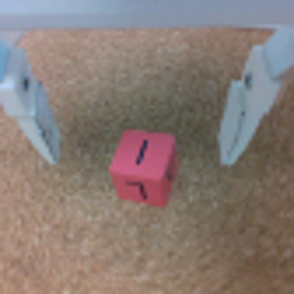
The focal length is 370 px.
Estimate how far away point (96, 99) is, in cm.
31.8
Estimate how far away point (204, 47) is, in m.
0.34
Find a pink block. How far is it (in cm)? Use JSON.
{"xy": [141, 166], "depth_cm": 22.6}
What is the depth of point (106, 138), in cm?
29.1
